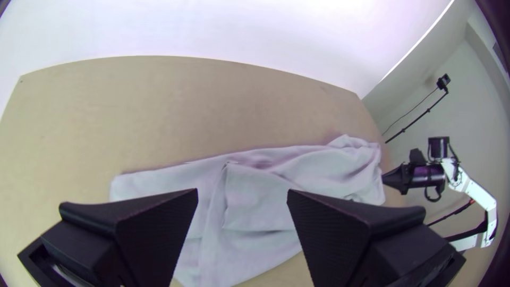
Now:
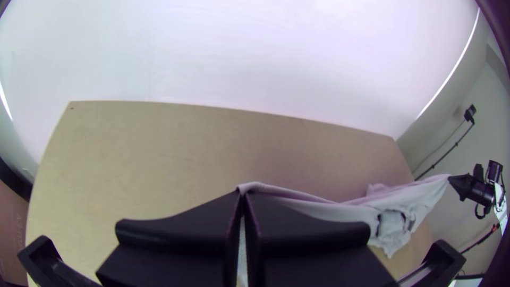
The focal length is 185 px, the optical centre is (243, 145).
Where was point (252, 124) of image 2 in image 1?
[186, 67]
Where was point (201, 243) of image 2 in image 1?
on the gripper
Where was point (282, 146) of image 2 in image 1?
[218, 88]
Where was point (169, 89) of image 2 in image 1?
[104, 43]
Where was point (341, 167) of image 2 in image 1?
[292, 112]
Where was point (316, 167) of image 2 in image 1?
[259, 110]
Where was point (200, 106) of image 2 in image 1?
[134, 55]
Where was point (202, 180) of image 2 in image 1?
[125, 124]
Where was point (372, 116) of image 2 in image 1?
[331, 67]
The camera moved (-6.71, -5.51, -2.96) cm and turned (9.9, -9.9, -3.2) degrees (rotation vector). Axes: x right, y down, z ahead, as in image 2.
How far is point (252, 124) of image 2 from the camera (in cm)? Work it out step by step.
In image 1: (186, 67)
Lens distortion: too large to triangulate
Depth by eye ≈ 41.2 cm
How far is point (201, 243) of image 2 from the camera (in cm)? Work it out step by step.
In image 1: it moves with the camera, so can't triangulate
Depth by eye ≈ 3.8 cm
